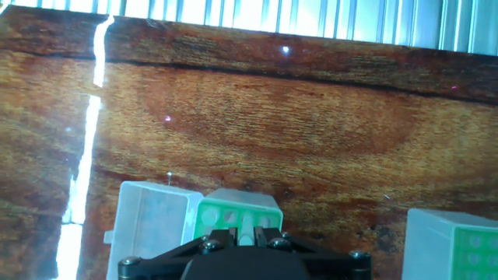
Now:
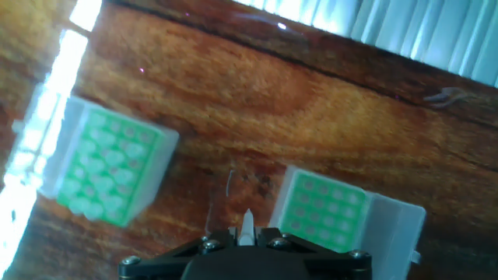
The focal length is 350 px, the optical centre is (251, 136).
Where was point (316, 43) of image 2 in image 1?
[403, 62]
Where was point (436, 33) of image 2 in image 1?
out of view
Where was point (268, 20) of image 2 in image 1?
[343, 49]
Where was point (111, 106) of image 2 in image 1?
[193, 181]
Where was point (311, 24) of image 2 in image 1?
[393, 42]
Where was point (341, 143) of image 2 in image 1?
[461, 170]
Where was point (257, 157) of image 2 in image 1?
[367, 206]
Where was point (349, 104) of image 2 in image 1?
[459, 123]
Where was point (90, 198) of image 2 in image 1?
out of view
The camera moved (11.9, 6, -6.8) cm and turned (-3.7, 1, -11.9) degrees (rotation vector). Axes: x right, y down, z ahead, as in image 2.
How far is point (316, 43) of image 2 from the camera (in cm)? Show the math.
Match in image 1: (403, 62)
Lens distortion: small
With the camera's turn undone = (403, 62) rotated by (3.7, -1, 11.9) degrees = (412, 72)
Parallax in x = 412 - 316 = 96 px
Pixels from centre = 412 - 251 = 161 px
Depth = (focal length * move right - pixels from centre * move ahead) / parallax = (350 * 11.9 - 161 * (-6.8)) / 96 = (4165 - (-1094.8)) / 96 = 5259.8 / 96 = 54.8 cm
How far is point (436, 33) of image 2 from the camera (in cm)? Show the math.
Match in image 1: out of view, so can't triangulate
Depth ≈ 54.3 cm
